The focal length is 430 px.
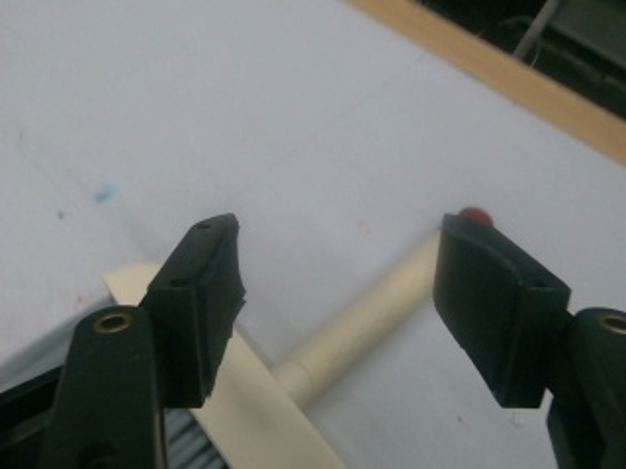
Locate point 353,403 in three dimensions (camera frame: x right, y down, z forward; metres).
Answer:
(0.017, 0.073, 0.183)

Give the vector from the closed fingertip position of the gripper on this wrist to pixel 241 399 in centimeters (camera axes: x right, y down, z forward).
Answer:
(-3.3, 5.5, 4.3)

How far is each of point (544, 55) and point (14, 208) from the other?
168.7 centimetres

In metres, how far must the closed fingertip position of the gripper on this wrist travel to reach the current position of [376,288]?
0.109

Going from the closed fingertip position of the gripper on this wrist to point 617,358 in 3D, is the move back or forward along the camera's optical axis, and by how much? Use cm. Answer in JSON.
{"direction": "back", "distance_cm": 5.1}

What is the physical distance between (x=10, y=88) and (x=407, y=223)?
0.246 meters

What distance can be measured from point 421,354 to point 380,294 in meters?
0.035

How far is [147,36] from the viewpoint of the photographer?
29.5 cm

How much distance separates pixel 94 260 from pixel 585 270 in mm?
267

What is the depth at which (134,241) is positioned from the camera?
8.12 inches

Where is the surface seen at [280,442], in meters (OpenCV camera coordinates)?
(-0.012, 0.074, 0.150)

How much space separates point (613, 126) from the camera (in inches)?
14.37

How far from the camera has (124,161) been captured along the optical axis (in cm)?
23.2

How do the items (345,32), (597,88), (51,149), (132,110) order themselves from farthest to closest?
1. (597,88)
2. (345,32)
3. (132,110)
4. (51,149)

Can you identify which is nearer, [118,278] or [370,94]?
[118,278]

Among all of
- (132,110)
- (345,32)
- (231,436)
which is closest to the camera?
(231,436)

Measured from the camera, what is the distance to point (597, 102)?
58.98 inches

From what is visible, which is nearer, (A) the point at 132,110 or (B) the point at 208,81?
(A) the point at 132,110

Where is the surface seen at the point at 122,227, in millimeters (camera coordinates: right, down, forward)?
(-95, -3, 209)

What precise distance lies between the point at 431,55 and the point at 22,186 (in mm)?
304

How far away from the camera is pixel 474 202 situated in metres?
0.263

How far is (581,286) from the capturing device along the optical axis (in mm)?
242

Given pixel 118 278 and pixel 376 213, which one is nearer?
pixel 118 278

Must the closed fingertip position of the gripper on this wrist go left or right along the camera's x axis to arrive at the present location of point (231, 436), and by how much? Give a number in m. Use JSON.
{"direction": "left", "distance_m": 0.035}

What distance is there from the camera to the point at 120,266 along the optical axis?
19.6 cm

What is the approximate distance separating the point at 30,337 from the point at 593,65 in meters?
1.737

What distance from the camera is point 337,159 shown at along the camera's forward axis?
263mm
